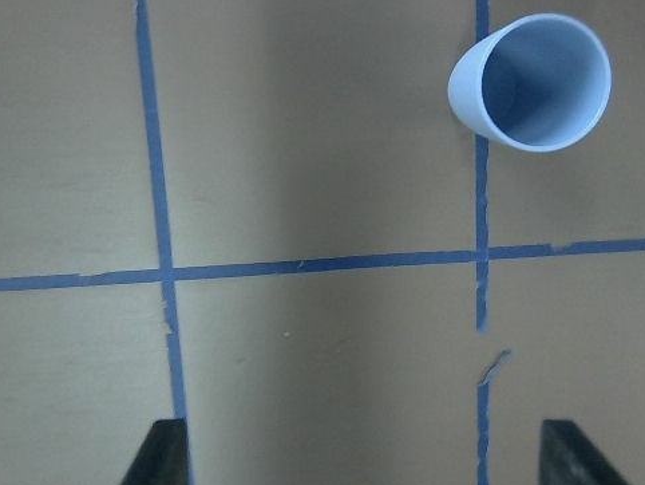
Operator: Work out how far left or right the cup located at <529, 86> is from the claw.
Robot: right 14.4 cm
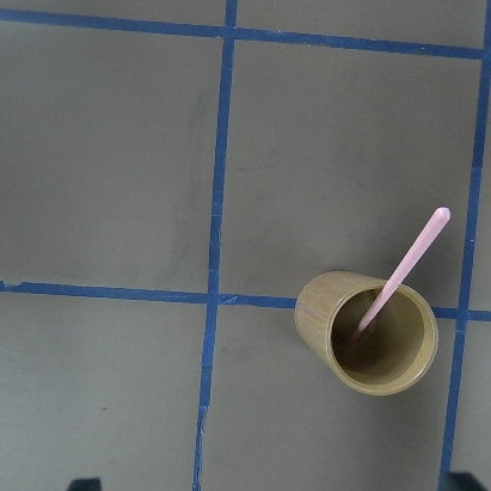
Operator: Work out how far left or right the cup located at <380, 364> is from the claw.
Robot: right 11.2 cm
